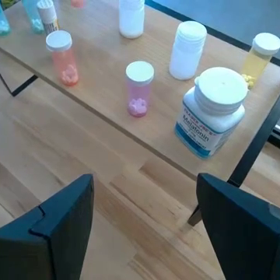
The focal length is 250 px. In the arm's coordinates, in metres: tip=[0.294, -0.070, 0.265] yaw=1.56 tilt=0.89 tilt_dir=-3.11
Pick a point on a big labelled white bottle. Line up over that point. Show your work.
Big labelled white bottle: at (212, 111)
Where the gripper would land: (143, 256)
Offset right in the image ≈ 0.055 m
Offset up in the image ≈ 0.084 m
Image right, in the arm's axes = (cos(yaw), sin(yaw)) = (cos(1.56), sin(1.56)) = (0.011, 1.000)
Image up, in the arm's axes = (-sin(yaw), cos(yaw)) = (-1.000, 0.011)
Move = offset right × image right + offset up × image up = 0.055 × (0.011, 1.000) + 0.084 × (-1.000, 0.011) = (-0.083, 0.056) m
New position = tip + move = (0.294, -0.070) + (-0.083, 0.056) = (0.211, -0.014) m
Distance to move = √((-0.083)² + 0.056²) = 0.100 m
Lined up to begin with (within 0.02 m)? 0.100 ≥ 0.02, so no
